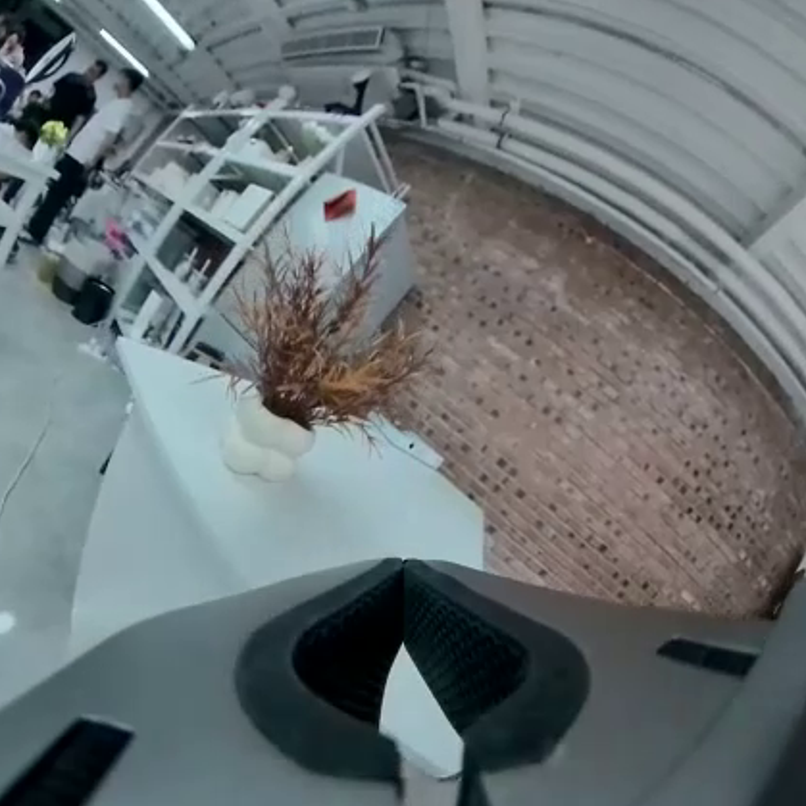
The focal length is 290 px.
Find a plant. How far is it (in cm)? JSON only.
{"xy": [320, 376], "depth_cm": 28.4}
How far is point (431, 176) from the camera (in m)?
1.778
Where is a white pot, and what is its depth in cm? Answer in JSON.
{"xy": [264, 443], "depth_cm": 30.3}
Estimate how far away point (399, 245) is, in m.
1.256
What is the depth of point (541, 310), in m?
1.525
